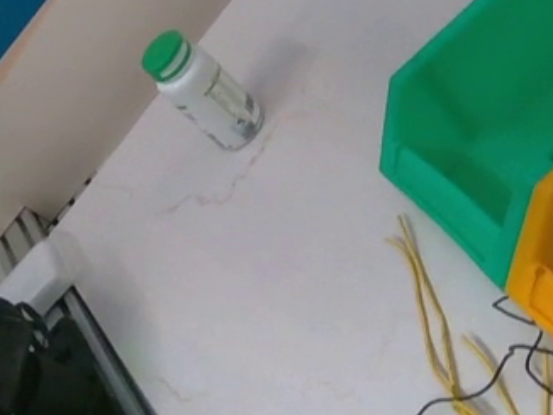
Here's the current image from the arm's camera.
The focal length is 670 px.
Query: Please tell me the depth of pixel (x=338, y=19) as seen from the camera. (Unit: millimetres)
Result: Close to 579 mm.
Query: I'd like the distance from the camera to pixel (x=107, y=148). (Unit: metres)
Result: It's roughly 0.78 m from the lens.
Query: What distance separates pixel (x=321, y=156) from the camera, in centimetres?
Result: Pixel (x=321, y=156) sits about 51 cm away.
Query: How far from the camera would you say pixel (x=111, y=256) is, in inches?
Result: 24 in from the camera.
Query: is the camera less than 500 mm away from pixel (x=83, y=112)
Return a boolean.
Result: False
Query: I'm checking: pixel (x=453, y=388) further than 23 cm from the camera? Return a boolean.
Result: True
